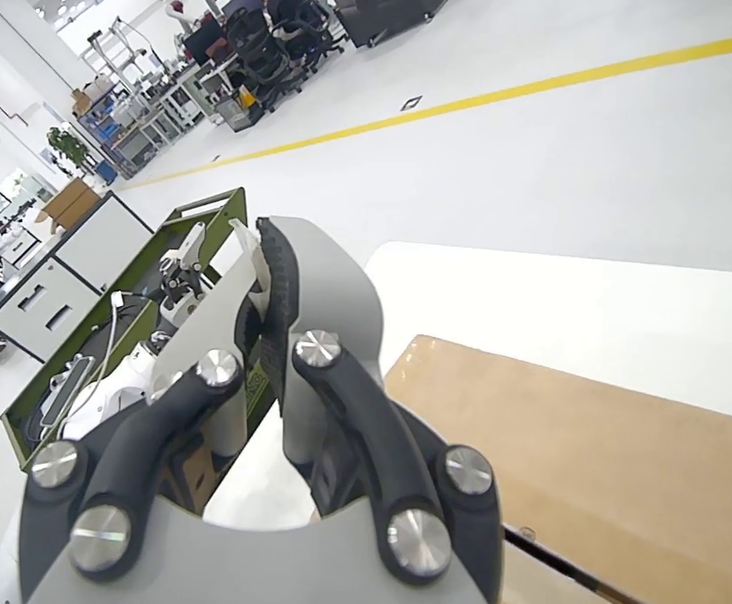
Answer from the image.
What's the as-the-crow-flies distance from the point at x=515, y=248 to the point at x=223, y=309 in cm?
147.1
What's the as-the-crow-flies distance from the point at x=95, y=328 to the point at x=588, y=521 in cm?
108.5
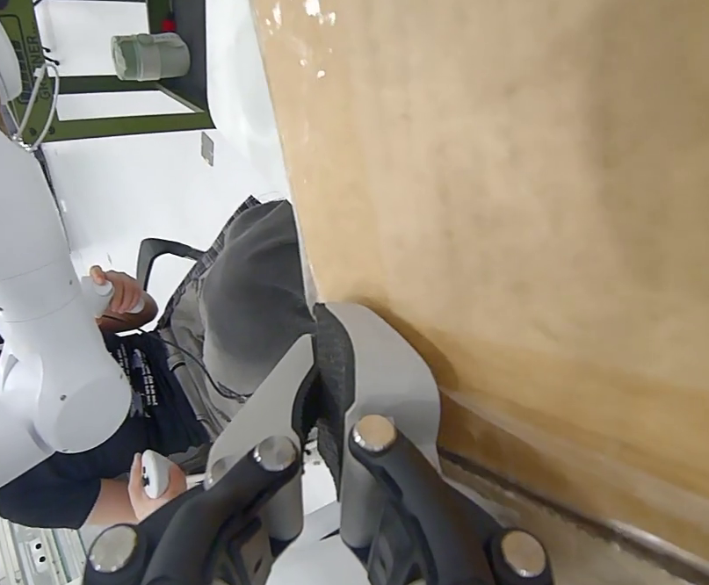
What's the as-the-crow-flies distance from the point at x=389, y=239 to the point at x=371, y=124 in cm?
3.0
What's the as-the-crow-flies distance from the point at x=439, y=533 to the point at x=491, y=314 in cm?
5.0
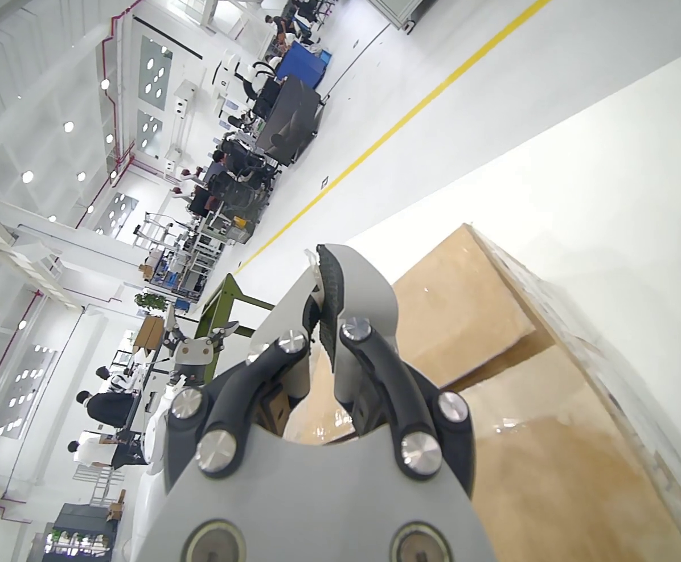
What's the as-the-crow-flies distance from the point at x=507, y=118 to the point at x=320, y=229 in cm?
160.2
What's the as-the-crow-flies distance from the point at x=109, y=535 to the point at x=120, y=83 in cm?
898.6
